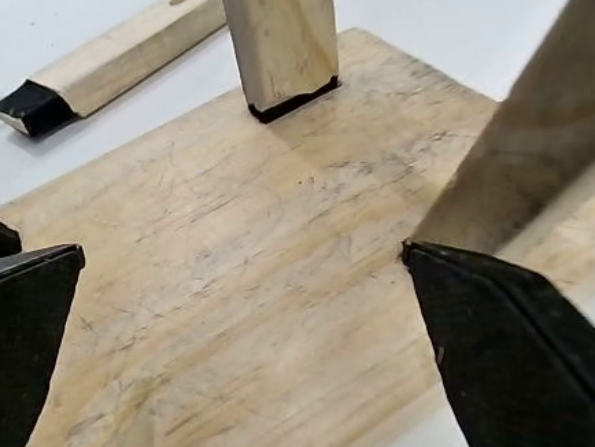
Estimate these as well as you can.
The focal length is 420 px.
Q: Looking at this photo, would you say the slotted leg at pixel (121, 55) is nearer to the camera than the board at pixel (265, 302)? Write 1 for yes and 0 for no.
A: 0
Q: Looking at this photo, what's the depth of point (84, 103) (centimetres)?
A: 21.6
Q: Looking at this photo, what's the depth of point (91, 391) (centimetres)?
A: 11.1
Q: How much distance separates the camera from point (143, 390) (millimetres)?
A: 110
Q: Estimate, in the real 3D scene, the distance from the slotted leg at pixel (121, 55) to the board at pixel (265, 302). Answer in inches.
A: 6.6
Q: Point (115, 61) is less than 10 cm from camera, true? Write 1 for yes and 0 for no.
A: 0
